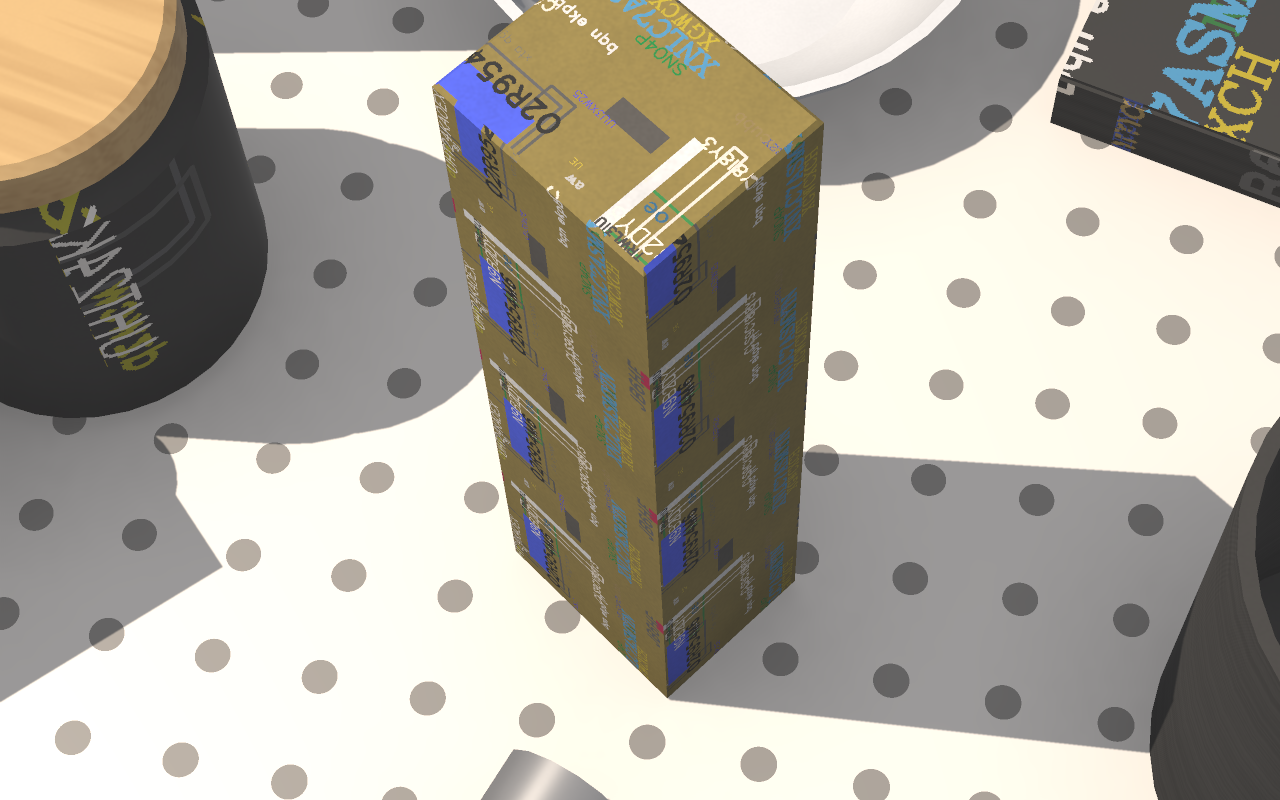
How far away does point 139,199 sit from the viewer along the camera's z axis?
1.657ft

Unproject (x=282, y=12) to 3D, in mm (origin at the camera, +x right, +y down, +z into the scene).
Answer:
(-85, -92, 619)

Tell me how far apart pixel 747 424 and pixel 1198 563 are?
0.453ft

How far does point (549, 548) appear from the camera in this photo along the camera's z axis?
1.742 ft

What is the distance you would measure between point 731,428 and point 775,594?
0.328 feet

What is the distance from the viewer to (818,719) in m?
0.54

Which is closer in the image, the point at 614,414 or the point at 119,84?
the point at 614,414

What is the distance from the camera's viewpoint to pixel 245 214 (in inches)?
21.91

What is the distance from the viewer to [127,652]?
21.58 inches

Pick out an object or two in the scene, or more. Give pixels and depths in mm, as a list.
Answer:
- box (640,312): 391 mm

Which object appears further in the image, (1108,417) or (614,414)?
(1108,417)

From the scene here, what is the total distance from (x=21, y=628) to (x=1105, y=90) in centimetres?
26.3

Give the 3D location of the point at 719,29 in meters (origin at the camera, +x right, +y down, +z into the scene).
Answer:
(0.018, -0.086, 0.608)

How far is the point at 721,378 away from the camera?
433 mm

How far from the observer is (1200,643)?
0.48 meters

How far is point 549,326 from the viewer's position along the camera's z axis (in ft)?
1.41

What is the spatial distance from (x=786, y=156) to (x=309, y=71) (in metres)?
0.25

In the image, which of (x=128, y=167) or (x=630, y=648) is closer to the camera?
(x=128, y=167)
